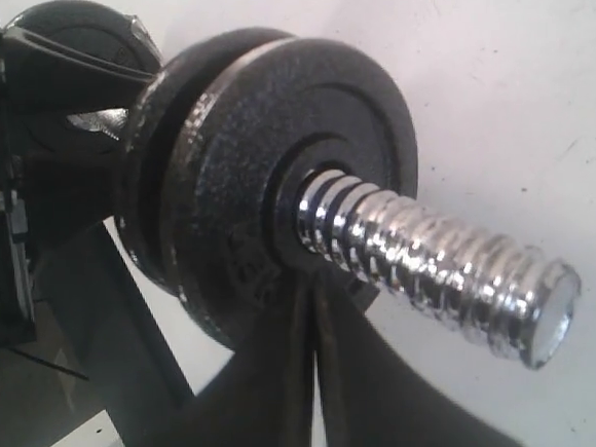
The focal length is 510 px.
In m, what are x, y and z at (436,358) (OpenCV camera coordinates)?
(0.051, 0.050, 0.192)

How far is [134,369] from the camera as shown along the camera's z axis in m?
0.354

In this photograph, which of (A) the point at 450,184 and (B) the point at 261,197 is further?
(A) the point at 450,184

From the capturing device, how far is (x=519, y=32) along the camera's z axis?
160 mm

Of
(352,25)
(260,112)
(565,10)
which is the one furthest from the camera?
(352,25)

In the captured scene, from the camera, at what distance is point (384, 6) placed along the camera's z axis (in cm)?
19.2

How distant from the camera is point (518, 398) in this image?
173mm

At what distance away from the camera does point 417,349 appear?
0.197 meters

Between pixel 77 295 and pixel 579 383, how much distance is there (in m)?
0.314

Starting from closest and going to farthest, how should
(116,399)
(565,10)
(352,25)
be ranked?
(565,10) → (352,25) → (116,399)

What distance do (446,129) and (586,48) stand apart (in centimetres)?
4.8

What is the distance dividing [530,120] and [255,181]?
98 mm

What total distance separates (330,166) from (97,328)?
29.3 centimetres

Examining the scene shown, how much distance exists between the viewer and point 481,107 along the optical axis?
170 millimetres

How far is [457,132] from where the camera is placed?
176mm

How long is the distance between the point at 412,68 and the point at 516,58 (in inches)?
1.46

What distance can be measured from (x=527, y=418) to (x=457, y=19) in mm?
137

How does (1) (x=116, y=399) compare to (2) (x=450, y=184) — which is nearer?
(2) (x=450, y=184)

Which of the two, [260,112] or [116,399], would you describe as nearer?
[260,112]

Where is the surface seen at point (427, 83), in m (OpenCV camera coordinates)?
(0.047, -0.051, 0.182)

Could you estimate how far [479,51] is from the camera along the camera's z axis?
0.169 metres

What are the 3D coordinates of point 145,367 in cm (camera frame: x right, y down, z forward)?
(-10.2, 9.6, 34.6)

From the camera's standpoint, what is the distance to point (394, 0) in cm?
18.9
